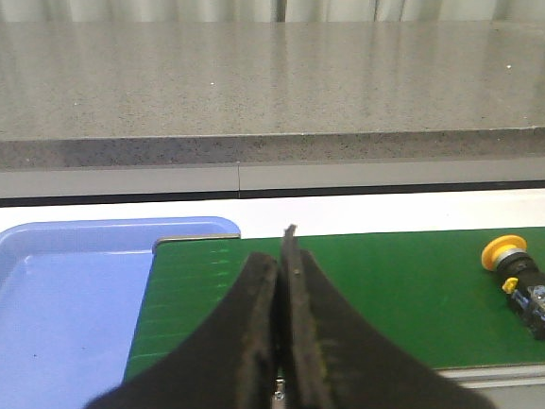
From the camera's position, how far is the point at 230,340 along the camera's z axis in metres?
0.08

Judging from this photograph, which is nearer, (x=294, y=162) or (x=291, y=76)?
(x=294, y=162)

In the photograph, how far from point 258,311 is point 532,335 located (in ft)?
1.05

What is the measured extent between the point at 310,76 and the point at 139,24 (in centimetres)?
53.7

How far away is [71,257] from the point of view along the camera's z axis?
0.52 metres

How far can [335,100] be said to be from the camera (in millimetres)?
663

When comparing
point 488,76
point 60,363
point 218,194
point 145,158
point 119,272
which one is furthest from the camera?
point 488,76

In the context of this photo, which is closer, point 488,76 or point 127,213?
point 127,213

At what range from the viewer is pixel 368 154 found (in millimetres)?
587

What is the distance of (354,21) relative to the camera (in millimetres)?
1130

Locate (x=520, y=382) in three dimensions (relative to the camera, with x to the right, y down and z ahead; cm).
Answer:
(17.2, 12.3, 33.0)

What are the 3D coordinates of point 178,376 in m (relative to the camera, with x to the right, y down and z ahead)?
(-0.013, 0.024, 0.067)

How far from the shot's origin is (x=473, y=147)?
58.8cm

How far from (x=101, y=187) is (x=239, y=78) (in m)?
0.28

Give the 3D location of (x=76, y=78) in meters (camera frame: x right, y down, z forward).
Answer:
(-0.310, -0.200, 0.733)

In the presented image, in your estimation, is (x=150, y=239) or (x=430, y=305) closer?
(x=430, y=305)

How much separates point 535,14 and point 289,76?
82.4 cm

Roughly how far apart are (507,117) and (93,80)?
0.61m

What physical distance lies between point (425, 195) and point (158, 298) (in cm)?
39.7

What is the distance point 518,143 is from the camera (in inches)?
23.06

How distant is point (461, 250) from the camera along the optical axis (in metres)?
0.42

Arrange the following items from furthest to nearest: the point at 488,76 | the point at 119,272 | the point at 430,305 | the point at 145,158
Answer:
the point at 488,76 > the point at 145,158 > the point at 119,272 > the point at 430,305

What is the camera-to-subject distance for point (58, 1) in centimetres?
108.0
